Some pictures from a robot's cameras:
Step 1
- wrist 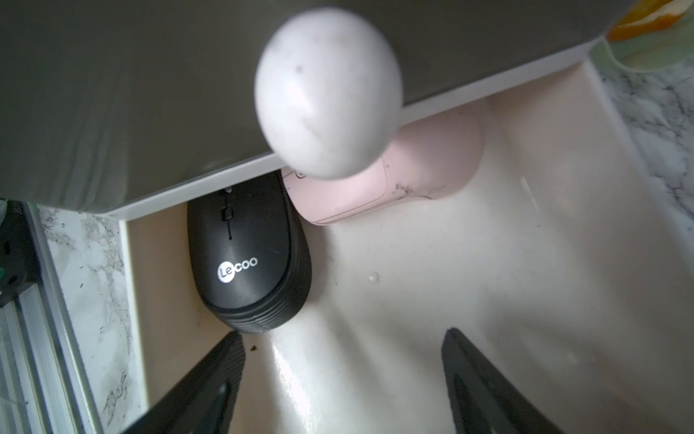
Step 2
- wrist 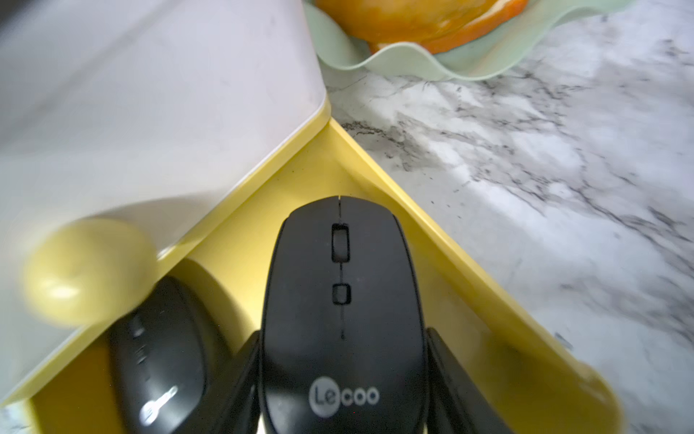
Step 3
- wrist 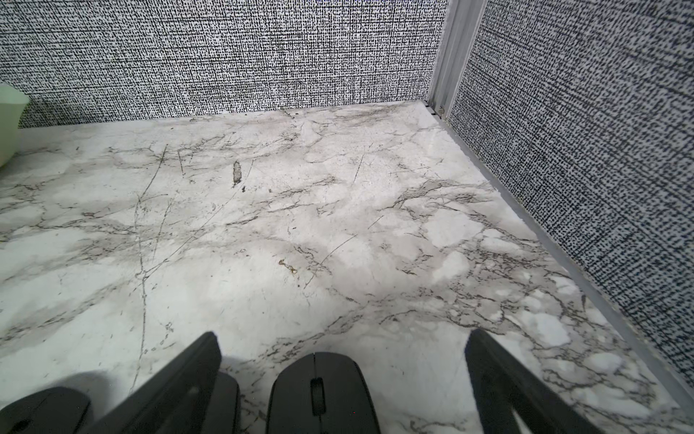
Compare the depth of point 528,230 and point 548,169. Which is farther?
Point 548,169

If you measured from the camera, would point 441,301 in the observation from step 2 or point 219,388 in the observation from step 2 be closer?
Point 219,388 in the observation from step 2

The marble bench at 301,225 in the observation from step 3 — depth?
About 23.5 cm

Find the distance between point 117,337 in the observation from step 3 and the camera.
About 16.7 cm

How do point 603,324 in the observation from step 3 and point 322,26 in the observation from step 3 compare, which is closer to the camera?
Point 603,324 in the observation from step 3

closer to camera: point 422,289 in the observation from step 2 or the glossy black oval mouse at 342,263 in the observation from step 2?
The glossy black oval mouse at 342,263 in the observation from step 2

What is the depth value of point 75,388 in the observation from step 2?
About 12.5 cm

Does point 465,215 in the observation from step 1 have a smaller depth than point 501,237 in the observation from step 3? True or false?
True

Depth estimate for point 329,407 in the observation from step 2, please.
About 7.0 cm

